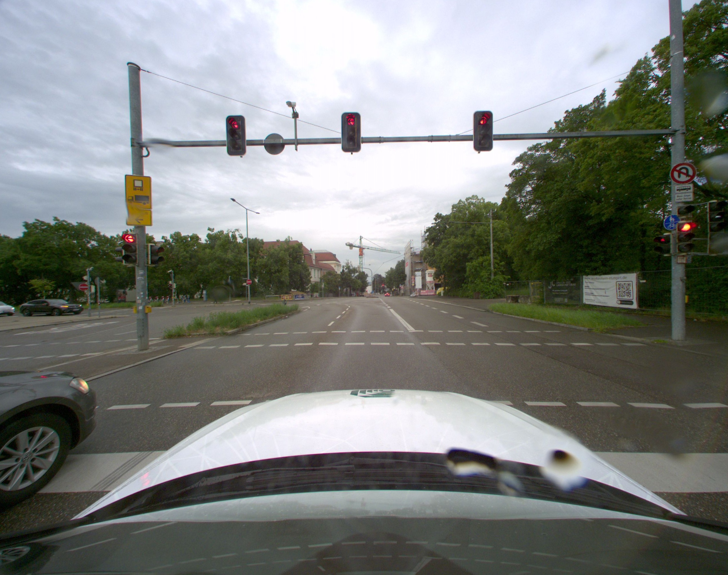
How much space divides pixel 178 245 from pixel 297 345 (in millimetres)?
55330

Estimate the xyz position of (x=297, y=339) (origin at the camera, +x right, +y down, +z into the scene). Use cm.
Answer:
(-216, 160, 816)

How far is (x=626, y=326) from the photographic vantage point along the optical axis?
9582 millimetres

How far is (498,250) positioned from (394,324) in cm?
3018

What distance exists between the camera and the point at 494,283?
33308 millimetres

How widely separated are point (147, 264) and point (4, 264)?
16891mm

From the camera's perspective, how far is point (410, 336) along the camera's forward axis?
860cm

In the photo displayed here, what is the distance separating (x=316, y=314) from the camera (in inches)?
674

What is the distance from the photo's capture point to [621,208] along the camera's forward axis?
14056mm

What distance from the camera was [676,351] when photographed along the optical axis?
6564mm

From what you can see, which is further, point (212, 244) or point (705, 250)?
point (212, 244)

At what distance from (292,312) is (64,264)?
170ft

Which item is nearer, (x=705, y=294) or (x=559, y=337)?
(x=559, y=337)

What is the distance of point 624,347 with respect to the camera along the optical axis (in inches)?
272

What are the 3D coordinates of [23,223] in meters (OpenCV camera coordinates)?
(-51.49, -9.22, 40.61)

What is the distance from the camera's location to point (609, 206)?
1271 cm

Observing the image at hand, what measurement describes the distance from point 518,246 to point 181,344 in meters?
20.8

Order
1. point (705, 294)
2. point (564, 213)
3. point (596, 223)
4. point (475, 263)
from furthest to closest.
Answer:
1. point (475, 263)
2. point (564, 213)
3. point (596, 223)
4. point (705, 294)

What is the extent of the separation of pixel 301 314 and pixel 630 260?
64.5 ft

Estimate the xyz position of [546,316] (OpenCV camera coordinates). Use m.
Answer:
(8.07, 1.39, 12.37)

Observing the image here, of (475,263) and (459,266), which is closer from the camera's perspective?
(475,263)

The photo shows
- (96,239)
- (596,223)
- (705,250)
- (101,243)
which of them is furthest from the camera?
(96,239)

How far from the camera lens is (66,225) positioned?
4151 cm
